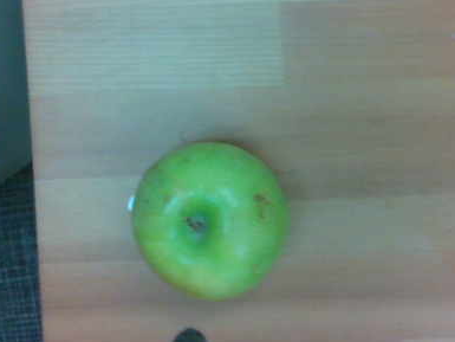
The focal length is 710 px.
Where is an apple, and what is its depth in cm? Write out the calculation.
Pixel: (210, 218)
Endpoints: (155, 163), (265, 273)
Size in pixels = sqrt((265 - 155)**2 + (273 - 163)**2) = 156 px
Physical size ~ 6.7 cm
Depth = focal length * physical size / size in pixels = 710 * 6.7 / 156 = 30.5 cm
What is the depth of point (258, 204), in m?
0.31
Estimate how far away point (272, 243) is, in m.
0.31
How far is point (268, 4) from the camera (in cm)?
36.5
